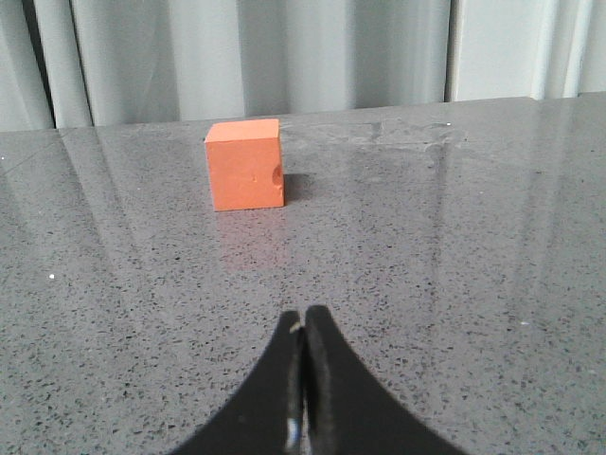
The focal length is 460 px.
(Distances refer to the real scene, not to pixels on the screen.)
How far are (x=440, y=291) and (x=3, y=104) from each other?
727 mm

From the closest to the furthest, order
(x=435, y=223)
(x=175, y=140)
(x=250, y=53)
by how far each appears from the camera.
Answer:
(x=435, y=223), (x=175, y=140), (x=250, y=53)

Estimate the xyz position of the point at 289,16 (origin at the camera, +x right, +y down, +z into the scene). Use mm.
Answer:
(-25, -283, 659)

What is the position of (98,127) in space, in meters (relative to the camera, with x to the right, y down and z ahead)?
(-0.322, -0.139, 0.724)

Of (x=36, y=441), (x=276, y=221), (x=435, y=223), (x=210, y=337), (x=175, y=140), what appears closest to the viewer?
(x=36, y=441)

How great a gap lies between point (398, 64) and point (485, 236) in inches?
17.26

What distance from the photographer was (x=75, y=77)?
2.231 ft

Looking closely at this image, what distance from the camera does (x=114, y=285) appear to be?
302 millimetres

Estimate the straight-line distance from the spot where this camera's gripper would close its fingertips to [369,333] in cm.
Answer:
13.1

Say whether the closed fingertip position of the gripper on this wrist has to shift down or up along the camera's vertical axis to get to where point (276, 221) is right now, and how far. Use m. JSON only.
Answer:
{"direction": "up", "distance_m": 0.029}

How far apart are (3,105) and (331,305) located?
0.688 meters

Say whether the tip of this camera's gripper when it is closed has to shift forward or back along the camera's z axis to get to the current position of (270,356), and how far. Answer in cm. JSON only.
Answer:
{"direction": "back", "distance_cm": 2.8}

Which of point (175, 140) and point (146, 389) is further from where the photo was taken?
point (175, 140)

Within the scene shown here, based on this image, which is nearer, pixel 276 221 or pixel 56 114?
pixel 276 221

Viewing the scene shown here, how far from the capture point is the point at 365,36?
0.673 metres

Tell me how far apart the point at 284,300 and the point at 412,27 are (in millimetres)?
535

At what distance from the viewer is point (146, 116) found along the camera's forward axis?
72.1 centimetres

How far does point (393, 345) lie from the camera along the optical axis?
232mm

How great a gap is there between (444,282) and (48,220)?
33.7 centimetres

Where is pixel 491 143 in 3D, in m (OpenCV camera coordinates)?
(0.203, -0.081, 0.511)

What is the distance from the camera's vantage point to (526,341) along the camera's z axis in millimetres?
228

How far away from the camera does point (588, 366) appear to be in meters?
0.211

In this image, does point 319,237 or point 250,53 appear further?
point 250,53

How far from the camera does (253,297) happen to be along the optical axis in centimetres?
27.8

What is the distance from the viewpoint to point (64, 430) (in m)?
0.200

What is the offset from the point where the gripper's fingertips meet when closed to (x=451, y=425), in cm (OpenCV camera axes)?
(5.8, 5.2, 7.1)

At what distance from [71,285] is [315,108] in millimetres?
495
